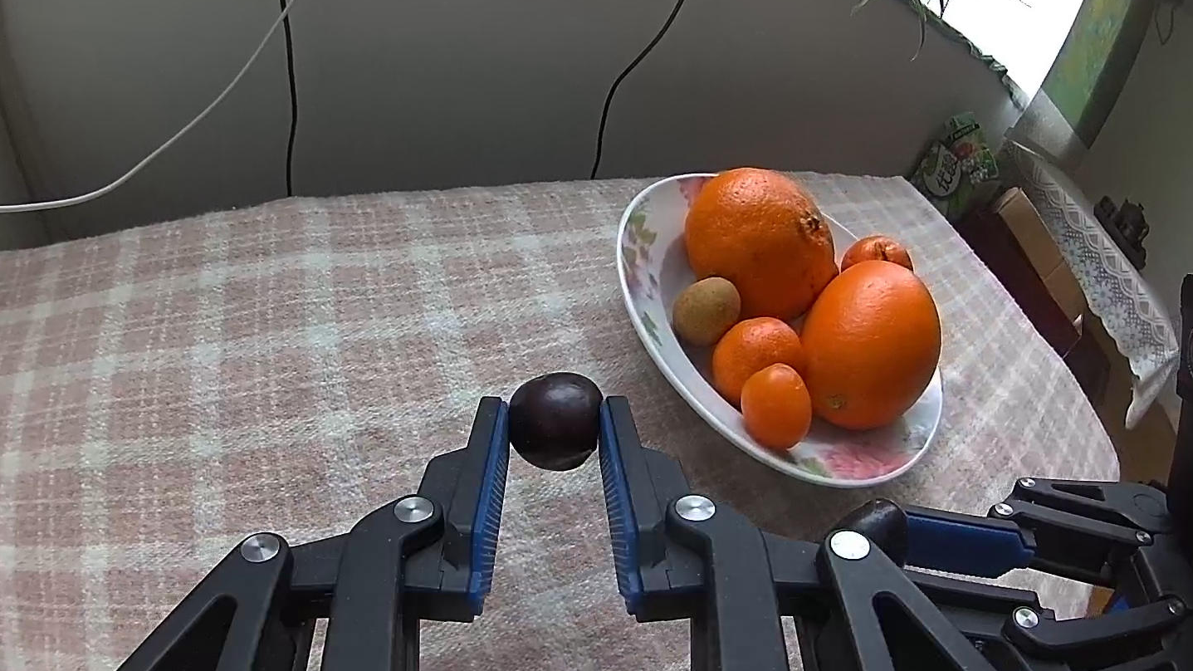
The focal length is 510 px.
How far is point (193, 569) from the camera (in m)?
0.109
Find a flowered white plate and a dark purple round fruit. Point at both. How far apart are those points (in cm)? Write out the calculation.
Flowered white plate: pixel (648, 252), depth ≈ 22.1 cm
Dark purple round fruit: pixel (552, 409), depth ≈ 11.4 cm
Offset in the image plane ≈ 5.9 cm
Depth offset = 22.1 - 11.4 = 10.7 cm
Distance = √(offset in the image plane² + depth offset²) = √(5.9² + 10.7²) = 12.2 cm
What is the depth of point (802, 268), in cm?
19.7
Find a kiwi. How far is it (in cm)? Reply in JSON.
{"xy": [709, 304], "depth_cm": 19.5}
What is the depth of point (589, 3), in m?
0.341
